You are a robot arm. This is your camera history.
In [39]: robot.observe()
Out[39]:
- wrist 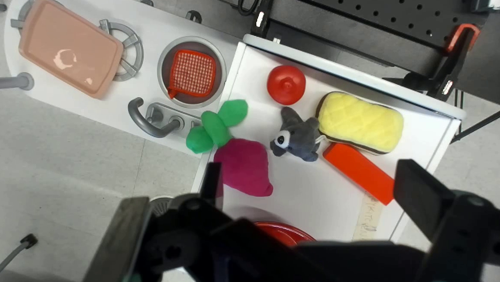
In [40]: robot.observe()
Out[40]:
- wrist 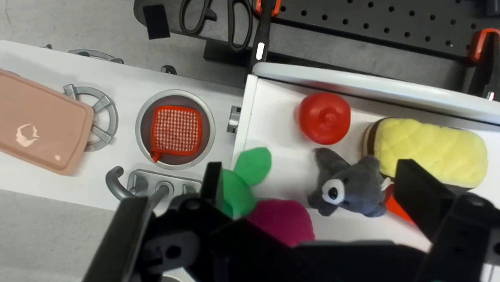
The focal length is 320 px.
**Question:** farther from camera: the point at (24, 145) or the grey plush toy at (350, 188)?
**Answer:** point at (24, 145)

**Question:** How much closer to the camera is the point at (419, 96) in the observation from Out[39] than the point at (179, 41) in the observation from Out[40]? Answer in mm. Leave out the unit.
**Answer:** 790

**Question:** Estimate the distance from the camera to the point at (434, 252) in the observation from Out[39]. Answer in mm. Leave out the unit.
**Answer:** 81

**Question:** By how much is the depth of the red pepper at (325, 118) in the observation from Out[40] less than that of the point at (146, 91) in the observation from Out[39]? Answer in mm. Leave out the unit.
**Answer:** 534

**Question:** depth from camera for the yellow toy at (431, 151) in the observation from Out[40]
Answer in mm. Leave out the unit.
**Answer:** 226

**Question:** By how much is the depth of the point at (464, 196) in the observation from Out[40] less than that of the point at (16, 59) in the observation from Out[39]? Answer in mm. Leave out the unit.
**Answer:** 642

